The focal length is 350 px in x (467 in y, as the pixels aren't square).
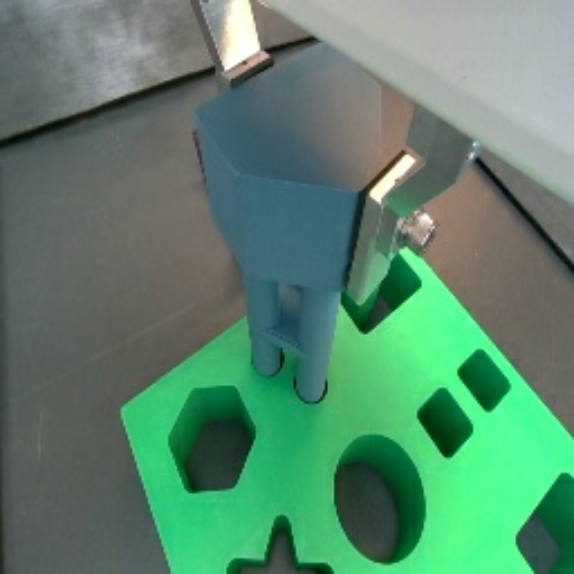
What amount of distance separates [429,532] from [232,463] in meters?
0.133

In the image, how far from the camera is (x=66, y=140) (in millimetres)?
409

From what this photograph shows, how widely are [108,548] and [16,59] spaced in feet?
1.326

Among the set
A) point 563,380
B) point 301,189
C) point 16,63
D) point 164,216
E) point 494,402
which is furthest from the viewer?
point 16,63

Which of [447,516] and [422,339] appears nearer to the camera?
[447,516]

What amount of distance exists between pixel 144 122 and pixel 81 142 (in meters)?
0.073

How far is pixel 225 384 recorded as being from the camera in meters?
0.229

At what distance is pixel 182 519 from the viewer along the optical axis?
0.195 m

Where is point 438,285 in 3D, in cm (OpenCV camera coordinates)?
(11.9, -0.2, 26.4)

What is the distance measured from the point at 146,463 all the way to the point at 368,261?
0.161 metres

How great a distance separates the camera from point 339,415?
0.221m

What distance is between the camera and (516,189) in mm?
368

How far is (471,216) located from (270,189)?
1.039 ft

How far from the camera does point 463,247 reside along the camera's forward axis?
344 millimetres

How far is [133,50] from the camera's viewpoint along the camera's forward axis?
427mm

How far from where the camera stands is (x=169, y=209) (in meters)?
0.362

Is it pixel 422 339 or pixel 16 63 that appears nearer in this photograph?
pixel 422 339

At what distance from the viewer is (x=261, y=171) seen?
11.9 centimetres

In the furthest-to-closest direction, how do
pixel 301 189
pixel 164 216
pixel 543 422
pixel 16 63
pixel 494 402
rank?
1. pixel 16 63
2. pixel 164 216
3. pixel 494 402
4. pixel 543 422
5. pixel 301 189

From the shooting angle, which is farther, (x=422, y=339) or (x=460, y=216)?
(x=460, y=216)

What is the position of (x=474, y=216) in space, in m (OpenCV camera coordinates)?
(0.202, -0.057, 0.363)

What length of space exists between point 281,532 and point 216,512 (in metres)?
0.052

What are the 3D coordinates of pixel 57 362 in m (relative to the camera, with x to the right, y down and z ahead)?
(-0.185, 0.045, 0.288)
